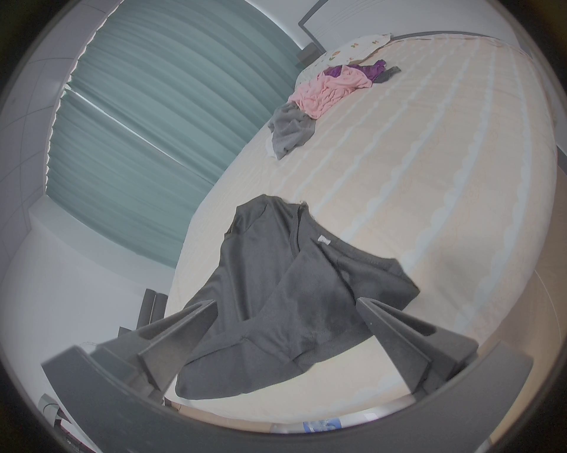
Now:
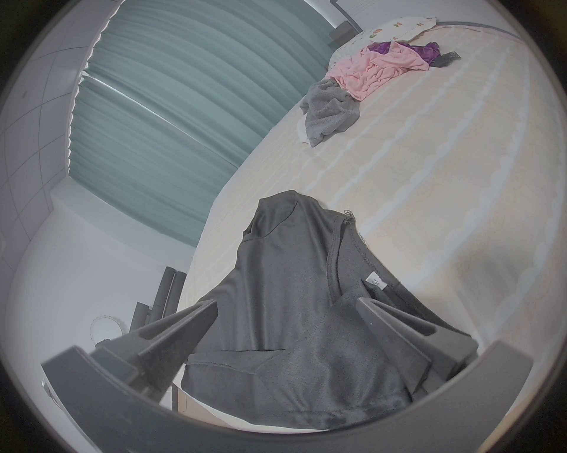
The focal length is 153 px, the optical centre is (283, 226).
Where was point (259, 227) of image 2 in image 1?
[238, 227]
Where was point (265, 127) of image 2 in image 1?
[239, 145]
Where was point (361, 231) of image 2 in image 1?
[312, 212]
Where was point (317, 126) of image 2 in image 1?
[281, 143]
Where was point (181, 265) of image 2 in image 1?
[161, 287]
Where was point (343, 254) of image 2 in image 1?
[301, 230]
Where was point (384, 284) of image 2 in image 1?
[329, 241]
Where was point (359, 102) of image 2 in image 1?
[315, 120]
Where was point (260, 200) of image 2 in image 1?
[238, 207]
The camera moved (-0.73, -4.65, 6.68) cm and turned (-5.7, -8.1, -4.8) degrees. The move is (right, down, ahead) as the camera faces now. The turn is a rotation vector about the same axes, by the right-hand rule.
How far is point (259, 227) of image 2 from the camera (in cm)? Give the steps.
Same point in image 1: (238, 227)
Lens distortion: small
With the camera's turn undone = (238, 227) rotated by (5.7, 8.1, 4.8) degrees = (261, 209)
Parallax in y = 209 - 227 = -18 px
Pixels from centre = 209 - 226 = -17 px
Depth = (focal length · move down - pixels from centre · move ahead) / parallax = (153 · (-4.65) - (-17) · 6.68) / (-18) = (-711.45 - (-113.56)) / (-18) = -597.89 / (-18) = 33.2 cm
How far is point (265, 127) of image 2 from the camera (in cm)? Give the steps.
Same point in image 1: (239, 145)
Lens distortion: too large to triangulate
Estimated depth ≈ 132.8 cm
